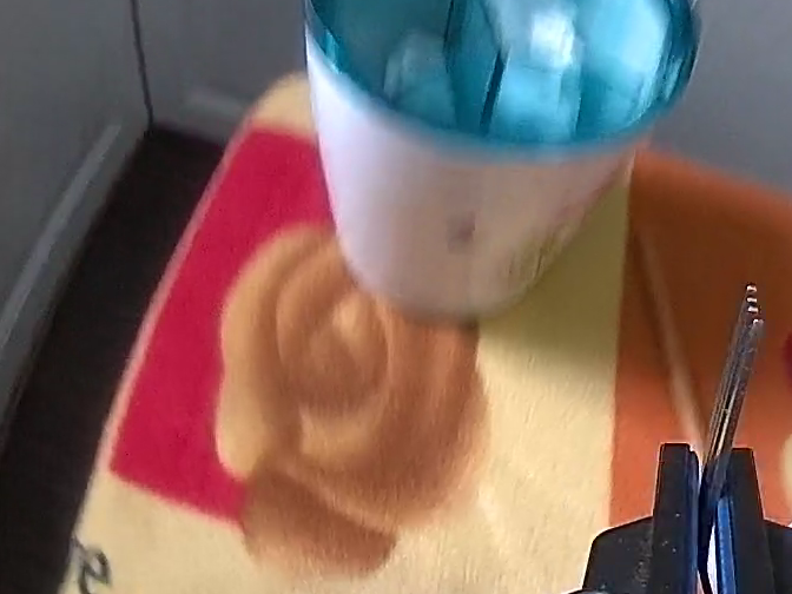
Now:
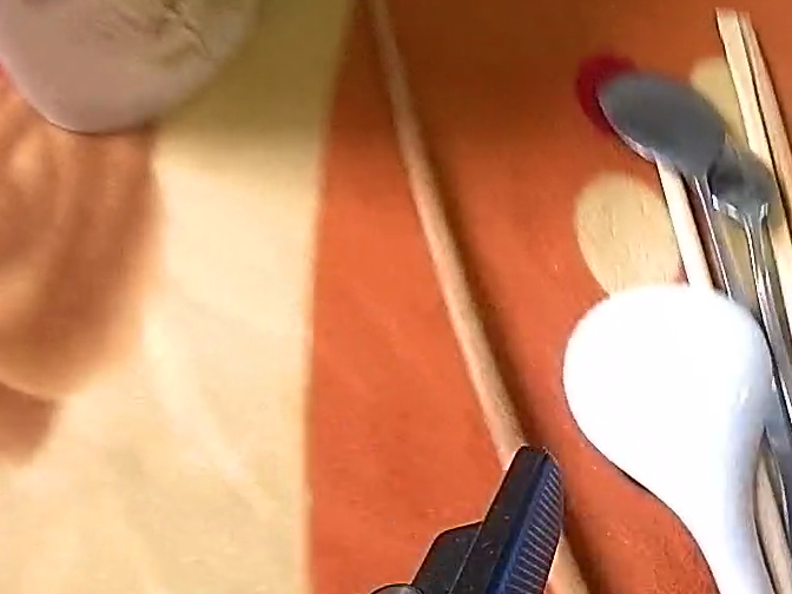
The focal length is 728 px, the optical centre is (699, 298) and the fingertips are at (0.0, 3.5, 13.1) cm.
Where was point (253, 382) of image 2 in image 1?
[567, 547]
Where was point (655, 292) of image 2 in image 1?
out of view
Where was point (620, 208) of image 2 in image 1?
out of view
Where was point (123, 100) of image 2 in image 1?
[454, 303]
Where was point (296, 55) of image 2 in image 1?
[587, 293]
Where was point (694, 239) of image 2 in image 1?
out of view
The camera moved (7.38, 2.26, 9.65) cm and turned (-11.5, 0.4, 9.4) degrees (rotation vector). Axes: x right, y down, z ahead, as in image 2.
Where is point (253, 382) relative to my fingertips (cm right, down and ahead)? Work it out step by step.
Same point in image 1: (567, 547)
Lens distortion: too large to triangulate
Depth ≈ 15.4 cm
Right of the camera ≈ -11.0 cm
Down from the camera ≈ 2.1 cm
From the fingertips = (right, down, depth) - fingertips = (-11.0, 2.1, 15.4) - (0.0, 3.5, 13.1) = (-11.0, -1.4, 2.3) cm
Is that point where the fingertips would close? no
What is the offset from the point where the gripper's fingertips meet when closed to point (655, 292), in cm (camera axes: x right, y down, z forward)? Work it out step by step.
Same point in image 1: out of view, so can't triangulate
Depth ≈ 19.9 cm
Right of the camera = (x - centre x) * depth / focal length = (655 - 699) * 19.9 / 728 = -1.2 cm
Down from the camera = (y - centre y) * depth / focal length = (292 - 298) * 19.9 / 728 = -0.2 cm
From the fingertips = (right, down, depth) - fingertips = (-1.2, -0.2, 19.9) - (0.0, 3.5, 13.1) = (-1.2, -3.7, 6.8) cm
Is that point where the fingertips would close? no
